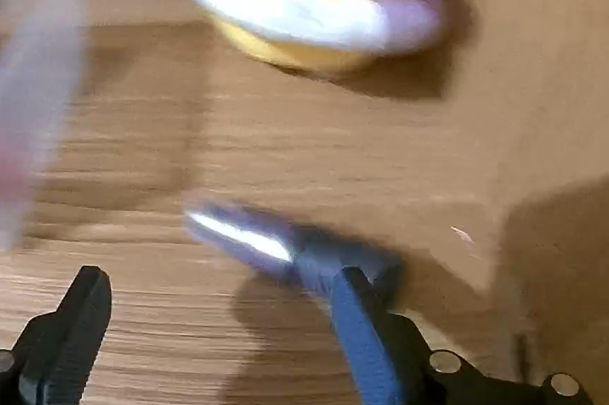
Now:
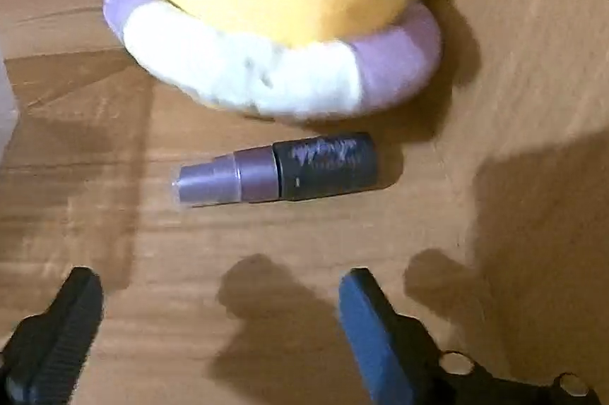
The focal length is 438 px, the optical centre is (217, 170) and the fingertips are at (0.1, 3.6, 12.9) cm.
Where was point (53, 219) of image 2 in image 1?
[121, 143]
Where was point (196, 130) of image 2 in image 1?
[246, 80]
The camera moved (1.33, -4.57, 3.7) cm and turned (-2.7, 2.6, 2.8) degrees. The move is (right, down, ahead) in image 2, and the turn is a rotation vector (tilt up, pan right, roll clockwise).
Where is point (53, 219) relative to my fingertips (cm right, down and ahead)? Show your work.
In image 1: (121, 143)
Lens distortion: small
With the camera's turn undone = (121, 143) rotated by (2.7, -2.6, -2.8) degrees = (98, 127)
Disparity in y = 127 − 219 = -92 px
Pixels from centre = 127 − 170 = -43 px
Depth = (focal length × move down − pixels from centre × move ahead) / disparity = (438 × (-4.57) − (-43) × 3.7) / (-92) = (-2001.66 − (-159.1)) / (-92) = -1842.56 / (-92) = 20.0 cm
Right of the camera ≈ -7.9 cm
Down from the camera ≈ 2.4 cm
From the fingertips = (right, down, depth) − fingertips = (-7.9, 2.4, 20.0) − (0.1, 3.6, 12.9) = (-8.0, -1.2, 7.1) cm
Between the fingers? no
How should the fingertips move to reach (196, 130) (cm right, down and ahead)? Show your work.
In image 1: (246, 80)
Lens distortion: small
With the camera's turn undone = (246, 80) rotated by (2.7, -2.6, -2.8) degrees = (221, 58)
Disparity in y = 58 − 130 = -72 px
Pixels from centre = 58 − 170 = -112 px
Depth = (focal length × move down − pixels from centre × move ahead) / disparity = (438 × (-4.57) − (-112) × 3.7) / (-72) = (-2001.66 − (-414.4)) / (-72) = -1587.26 / (-72) = 22.0 cm
Right of the camera = (x − centre x) × depth / focal length = (196 − 217) × 22.0 / 438 = -1.1 cm
Down from the camera = (y − centre y) × depth / focal length = (130 − 170) × 22.0 / 438 = -2.0 cm
From the fingertips = (right, down, depth) − fingertips = (-1.1, -2.0, 22.0) − (0.1, 3.6, 12.9) = (-1.2, -5.6, 9.1) cm
Between the fingers? no
